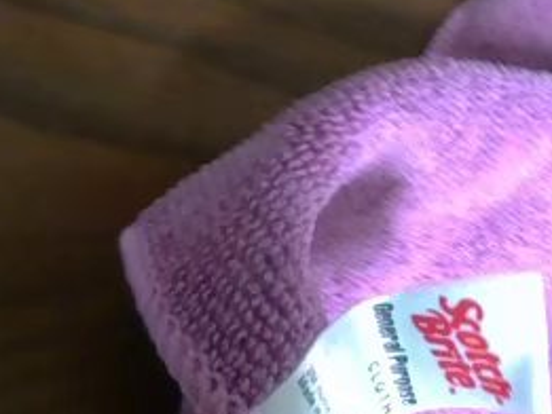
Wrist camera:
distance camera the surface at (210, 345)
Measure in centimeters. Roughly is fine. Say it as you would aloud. nine centimetres
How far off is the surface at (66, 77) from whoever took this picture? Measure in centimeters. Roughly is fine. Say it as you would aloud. eleven centimetres
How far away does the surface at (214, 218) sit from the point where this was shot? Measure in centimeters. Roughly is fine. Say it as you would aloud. ten centimetres
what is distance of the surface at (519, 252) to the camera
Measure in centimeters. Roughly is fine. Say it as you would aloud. fifteen centimetres
